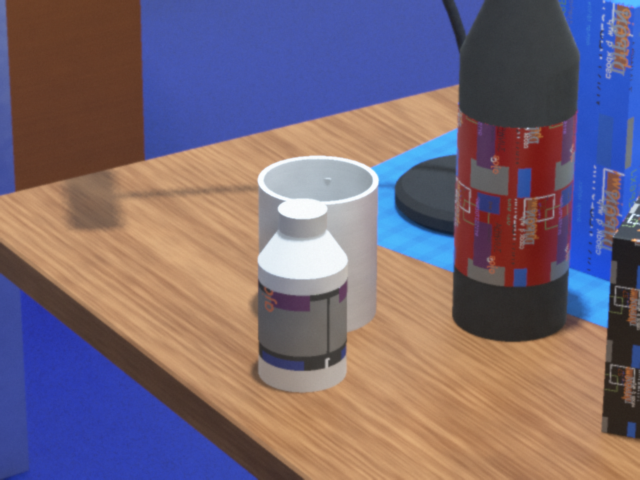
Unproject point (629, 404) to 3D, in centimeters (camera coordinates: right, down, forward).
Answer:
(18.6, 9.9, 150.9)

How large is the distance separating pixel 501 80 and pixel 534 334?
0.18 metres

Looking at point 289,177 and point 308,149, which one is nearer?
point 289,177

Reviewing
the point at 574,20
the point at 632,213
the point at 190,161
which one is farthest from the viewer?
the point at 190,161

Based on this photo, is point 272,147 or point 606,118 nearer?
point 606,118

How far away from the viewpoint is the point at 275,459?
150.0 centimetres

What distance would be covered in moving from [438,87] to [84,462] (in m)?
1.47

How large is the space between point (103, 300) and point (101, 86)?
2.43 meters

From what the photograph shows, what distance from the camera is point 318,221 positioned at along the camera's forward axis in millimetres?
1538

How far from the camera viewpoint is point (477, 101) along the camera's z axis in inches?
61.98

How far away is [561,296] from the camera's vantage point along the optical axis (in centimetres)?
163.8

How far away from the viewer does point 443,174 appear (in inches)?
72.29

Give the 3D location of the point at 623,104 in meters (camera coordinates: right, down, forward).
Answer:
(0.200, -0.090, 1.658)

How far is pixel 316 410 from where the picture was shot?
154.8cm

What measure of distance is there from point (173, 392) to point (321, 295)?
125 mm

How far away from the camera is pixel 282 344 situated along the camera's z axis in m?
1.56

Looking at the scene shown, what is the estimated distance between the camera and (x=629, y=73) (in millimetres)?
1646
